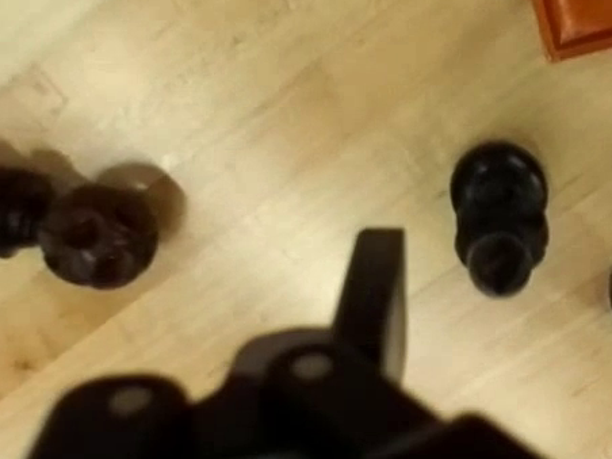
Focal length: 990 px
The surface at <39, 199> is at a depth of 33 centimetres.
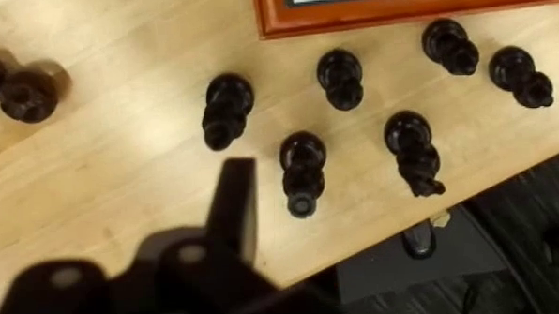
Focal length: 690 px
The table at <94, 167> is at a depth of 47 centimetres.
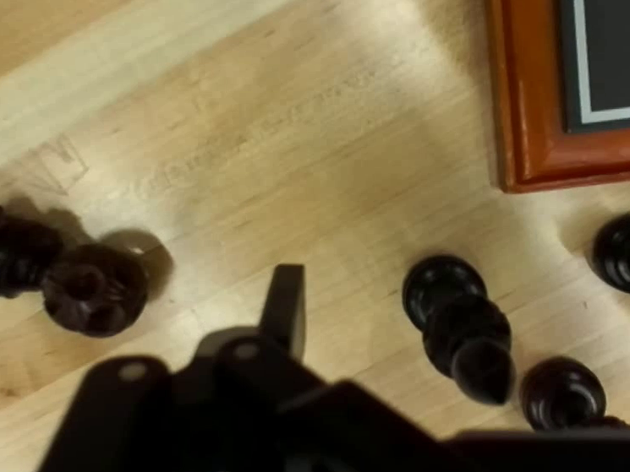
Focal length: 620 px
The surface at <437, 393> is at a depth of 24 centimetres.
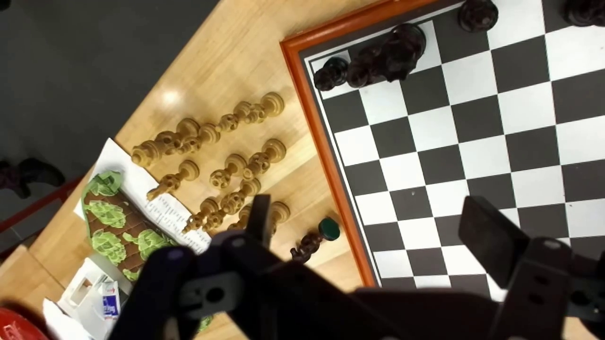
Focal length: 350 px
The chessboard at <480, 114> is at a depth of 32 centimetres.
